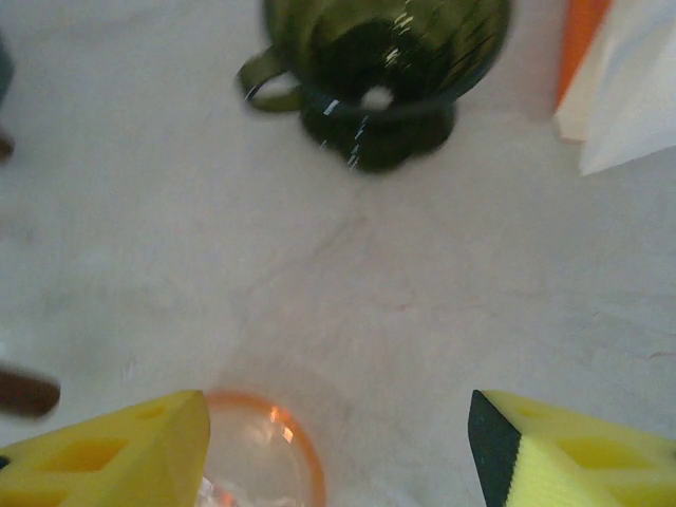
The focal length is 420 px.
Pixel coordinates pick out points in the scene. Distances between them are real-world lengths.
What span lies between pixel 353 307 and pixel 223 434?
100mm

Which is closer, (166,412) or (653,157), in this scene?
(166,412)

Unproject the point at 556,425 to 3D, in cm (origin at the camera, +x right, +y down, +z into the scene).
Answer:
(3.9, 3.0, 7.2)

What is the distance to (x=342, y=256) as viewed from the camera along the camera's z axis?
0.787 ft

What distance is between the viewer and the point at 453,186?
0.795 ft

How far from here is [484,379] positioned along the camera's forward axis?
0.224m

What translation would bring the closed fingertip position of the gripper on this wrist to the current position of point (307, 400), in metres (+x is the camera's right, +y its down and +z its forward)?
(-0.015, 0.045, 0.135)

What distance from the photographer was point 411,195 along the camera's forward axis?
0.243 metres

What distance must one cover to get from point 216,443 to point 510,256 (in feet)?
0.639

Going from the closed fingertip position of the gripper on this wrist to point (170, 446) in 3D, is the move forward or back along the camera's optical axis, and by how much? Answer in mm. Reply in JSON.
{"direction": "back", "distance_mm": 18}

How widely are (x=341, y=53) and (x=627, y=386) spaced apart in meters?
0.234

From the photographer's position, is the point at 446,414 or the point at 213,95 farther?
the point at 213,95

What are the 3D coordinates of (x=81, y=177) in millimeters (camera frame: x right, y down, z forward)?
(-157, -48, 258)

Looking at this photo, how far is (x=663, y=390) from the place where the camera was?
21.8cm

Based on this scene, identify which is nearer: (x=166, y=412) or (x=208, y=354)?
(x=166, y=412)

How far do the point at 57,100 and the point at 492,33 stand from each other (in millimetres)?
264

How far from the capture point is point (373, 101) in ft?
0.827

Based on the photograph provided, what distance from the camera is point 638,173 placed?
0.777 ft

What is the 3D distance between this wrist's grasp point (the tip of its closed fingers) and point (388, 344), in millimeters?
141

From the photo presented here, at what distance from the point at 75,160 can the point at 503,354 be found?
0.282m

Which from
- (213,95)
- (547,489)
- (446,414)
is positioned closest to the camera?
(547,489)

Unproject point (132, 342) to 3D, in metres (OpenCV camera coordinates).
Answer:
(-0.116, 0.051, 0.239)

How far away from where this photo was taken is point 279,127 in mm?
255

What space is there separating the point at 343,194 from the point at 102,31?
198 millimetres

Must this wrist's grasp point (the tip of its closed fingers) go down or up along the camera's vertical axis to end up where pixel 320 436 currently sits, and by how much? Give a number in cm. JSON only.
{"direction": "down", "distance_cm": 6.4}

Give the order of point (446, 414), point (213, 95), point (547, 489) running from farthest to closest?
point (213, 95), point (446, 414), point (547, 489)

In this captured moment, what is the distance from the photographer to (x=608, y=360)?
22.2 cm
